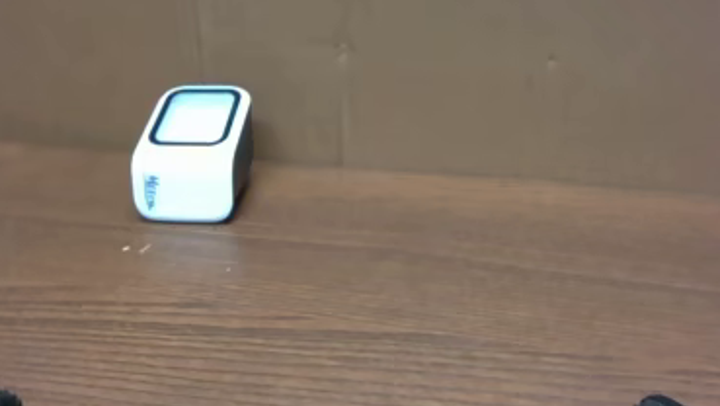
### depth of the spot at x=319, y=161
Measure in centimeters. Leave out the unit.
66.5

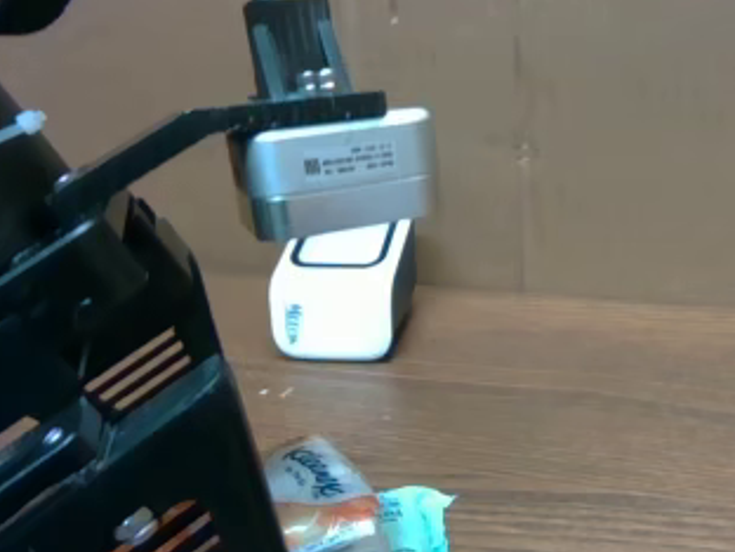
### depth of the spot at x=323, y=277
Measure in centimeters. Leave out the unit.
55.3

